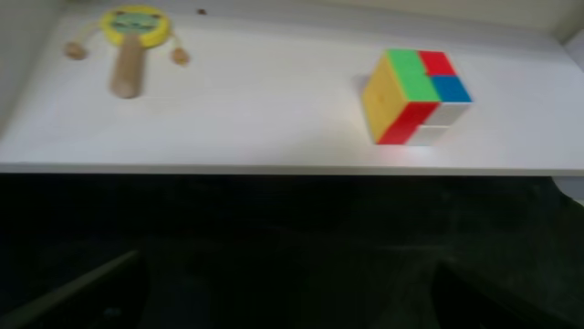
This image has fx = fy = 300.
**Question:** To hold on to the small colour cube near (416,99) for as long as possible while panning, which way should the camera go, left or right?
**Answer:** Right

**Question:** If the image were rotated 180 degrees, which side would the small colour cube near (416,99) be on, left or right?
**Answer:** Left

